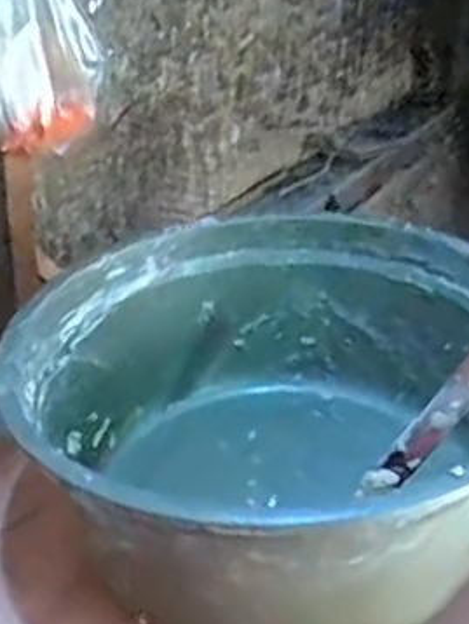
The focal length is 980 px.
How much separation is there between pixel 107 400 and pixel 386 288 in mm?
275

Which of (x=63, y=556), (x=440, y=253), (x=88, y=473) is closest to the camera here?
(x=88, y=473)

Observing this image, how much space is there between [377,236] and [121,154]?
1.854 ft

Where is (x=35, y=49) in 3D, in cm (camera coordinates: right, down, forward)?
(-20.0, -26.4, 96.5)

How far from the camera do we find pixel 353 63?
196.4cm

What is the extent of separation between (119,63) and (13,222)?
1.119ft

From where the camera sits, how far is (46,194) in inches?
48.84

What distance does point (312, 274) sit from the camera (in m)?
0.929

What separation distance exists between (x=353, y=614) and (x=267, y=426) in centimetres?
24.7

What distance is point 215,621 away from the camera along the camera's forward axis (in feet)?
2.224

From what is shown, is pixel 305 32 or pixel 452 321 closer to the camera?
pixel 452 321

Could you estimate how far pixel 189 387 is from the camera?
3.142 ft

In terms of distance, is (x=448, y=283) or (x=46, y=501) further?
(x=448, y=283)

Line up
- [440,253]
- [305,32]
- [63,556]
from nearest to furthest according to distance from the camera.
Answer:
1. [63,556]
2. [440,253]
3. [305,32]

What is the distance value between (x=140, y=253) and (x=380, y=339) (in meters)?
0.237

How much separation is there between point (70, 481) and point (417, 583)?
0.254 m

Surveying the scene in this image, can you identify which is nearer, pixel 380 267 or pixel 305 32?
pixel 380 267

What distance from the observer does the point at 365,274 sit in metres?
0.904

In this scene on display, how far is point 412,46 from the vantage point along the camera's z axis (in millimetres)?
2209

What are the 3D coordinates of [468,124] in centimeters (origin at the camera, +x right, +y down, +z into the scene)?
(54.0, -43.6, 230.7)

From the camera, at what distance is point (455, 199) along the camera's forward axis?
2.288 metres

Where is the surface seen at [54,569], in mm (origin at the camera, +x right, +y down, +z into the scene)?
(-131, 187, 708)

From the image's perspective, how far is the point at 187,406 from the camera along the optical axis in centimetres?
95.4
